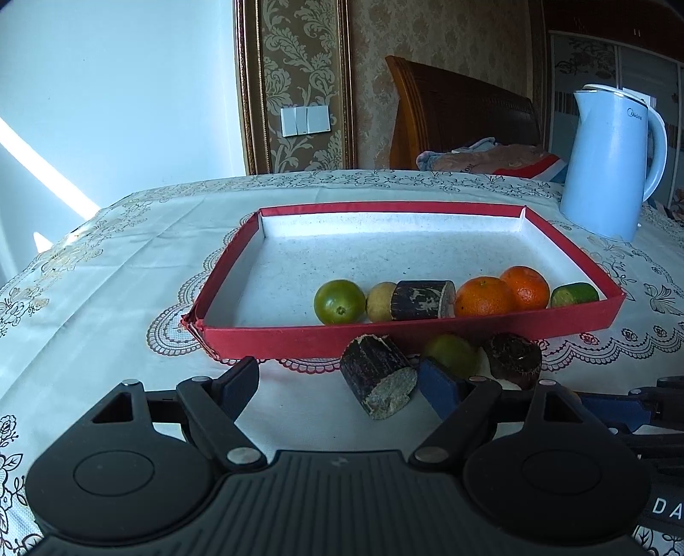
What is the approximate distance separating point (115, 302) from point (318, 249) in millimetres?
213

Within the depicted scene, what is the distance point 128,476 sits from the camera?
0.04m

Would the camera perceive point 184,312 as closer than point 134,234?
Yes

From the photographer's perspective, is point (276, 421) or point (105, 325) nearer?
point (276, 421)

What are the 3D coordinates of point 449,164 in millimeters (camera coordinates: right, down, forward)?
(407, -439, 1066)

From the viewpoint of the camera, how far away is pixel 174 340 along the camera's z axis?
21.4cm

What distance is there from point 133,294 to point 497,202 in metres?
0.51

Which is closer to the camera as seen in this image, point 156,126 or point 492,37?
point 156,126

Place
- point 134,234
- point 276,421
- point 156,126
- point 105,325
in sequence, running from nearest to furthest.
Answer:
point 276,421 → point 105,325 → point 134,234 → point 156,126

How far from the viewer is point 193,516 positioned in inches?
1.58

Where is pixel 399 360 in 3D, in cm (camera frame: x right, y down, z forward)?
(2.8, 3.5, 14.5)

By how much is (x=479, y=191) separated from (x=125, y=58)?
91.2 cm

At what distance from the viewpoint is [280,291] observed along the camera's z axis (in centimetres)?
26.2

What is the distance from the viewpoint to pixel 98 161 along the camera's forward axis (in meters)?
0.63

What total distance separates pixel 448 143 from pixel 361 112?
43.9 cm

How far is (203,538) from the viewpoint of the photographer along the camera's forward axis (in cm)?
3.5

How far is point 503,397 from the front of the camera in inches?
3.53

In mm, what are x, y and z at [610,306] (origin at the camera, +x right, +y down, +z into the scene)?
(210, 16, 180)

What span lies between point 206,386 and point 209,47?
93.8 cm

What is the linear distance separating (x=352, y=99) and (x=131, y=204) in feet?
2.68

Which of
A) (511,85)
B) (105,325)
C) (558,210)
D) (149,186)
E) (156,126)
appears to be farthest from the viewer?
(511,85)

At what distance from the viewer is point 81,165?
0.60m

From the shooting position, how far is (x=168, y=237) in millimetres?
379
